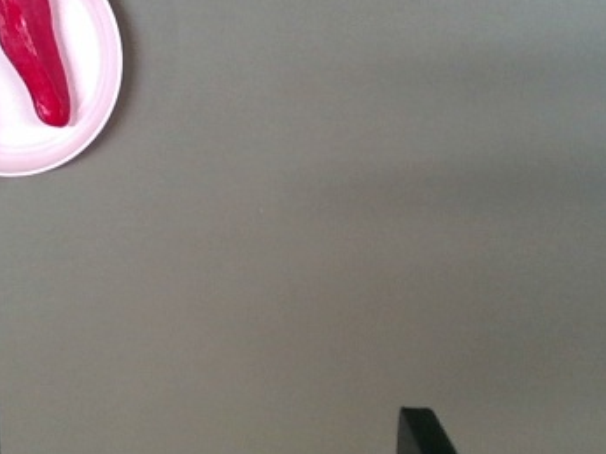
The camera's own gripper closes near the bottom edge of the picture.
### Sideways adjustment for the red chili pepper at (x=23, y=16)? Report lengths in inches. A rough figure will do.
Left 6 inches.

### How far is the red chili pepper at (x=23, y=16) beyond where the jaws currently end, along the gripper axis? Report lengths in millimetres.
Approximately 372 millimetres.

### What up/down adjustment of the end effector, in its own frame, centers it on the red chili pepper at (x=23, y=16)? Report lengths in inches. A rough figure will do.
Up 6 inches.

